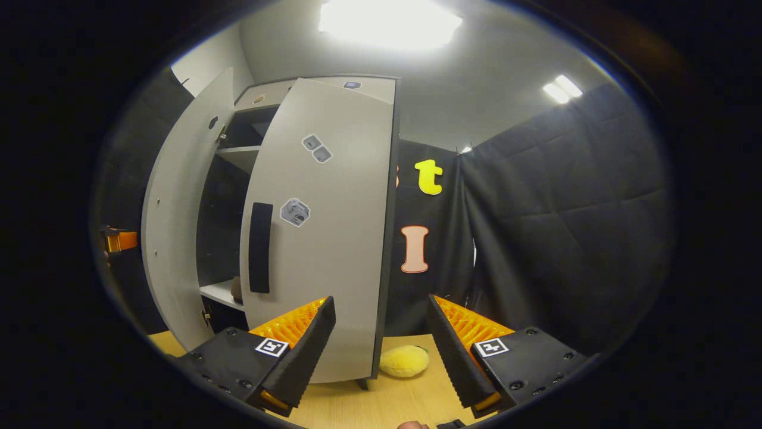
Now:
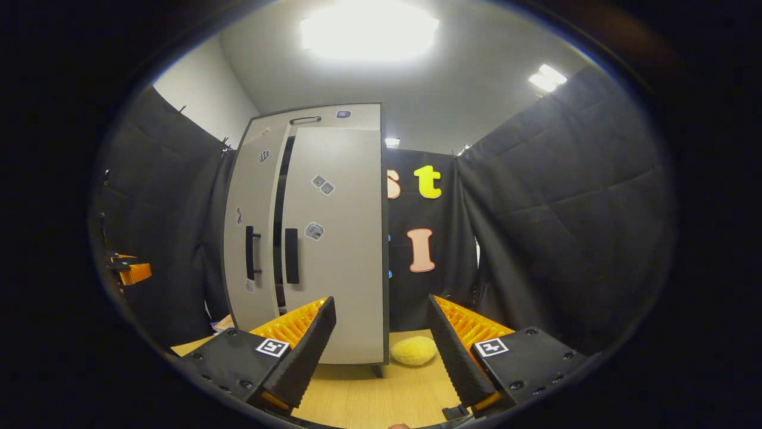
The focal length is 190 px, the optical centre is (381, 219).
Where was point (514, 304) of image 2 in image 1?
[509, 312]
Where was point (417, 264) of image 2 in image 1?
[409, 264]
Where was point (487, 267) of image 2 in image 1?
[483, 273]
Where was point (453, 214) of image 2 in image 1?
[452, 213]
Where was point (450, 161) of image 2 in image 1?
[454, 158]
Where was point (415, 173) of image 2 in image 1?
[416, 165]
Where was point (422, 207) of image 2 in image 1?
[420, 202]
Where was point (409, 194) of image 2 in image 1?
[407, 187]
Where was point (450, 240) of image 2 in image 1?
[447, 241]
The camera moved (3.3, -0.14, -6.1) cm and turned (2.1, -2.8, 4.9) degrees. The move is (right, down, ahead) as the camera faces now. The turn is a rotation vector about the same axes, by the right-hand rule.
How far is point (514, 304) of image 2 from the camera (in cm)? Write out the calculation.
Same point in image 1: (509, 312)
Lens distortion: too large to triangulate
Estimated depth ≈ 64.6 cm
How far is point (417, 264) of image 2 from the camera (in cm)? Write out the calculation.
Same point in image 1: (409, 264)
Lens distortion: too large to triangulate
Estimated depth ≈ 109.1 cm
